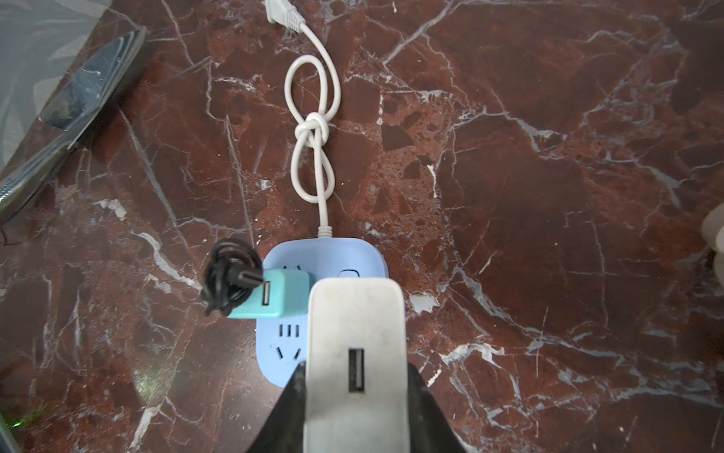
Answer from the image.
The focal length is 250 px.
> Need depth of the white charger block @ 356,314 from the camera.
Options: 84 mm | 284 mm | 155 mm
84 mm
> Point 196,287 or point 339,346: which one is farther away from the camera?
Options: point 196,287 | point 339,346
point 196,287
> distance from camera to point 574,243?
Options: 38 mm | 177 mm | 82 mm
177 mm
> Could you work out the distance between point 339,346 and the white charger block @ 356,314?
11 mm
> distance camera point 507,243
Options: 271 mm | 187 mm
187 mm
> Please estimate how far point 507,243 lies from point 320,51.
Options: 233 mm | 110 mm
233 mm
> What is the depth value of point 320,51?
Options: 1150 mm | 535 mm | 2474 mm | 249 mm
249 mm
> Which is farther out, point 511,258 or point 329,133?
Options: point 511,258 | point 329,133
point 329,133
